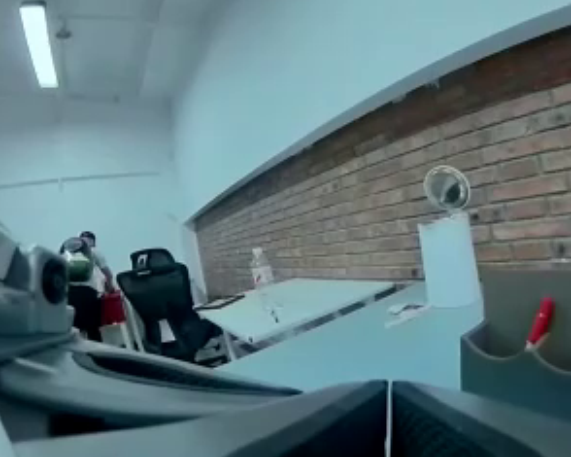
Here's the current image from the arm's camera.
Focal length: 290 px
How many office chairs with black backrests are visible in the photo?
One chair.
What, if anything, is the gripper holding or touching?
The gripper does not appear to be holding anything.
Compute the depth of the pen at (538,317) in camera coordinates.
19.4 centimeters.
Tell me how far into the scene the spot at pixel (144,269) sits, measured from the camera.
193.3 centimeters.
Is the spot at pixel (319,185) more distant from the camera than 300 centimeters? Answer yes or no.
No.
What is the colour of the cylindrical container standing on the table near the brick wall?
The cylindrical container is white.
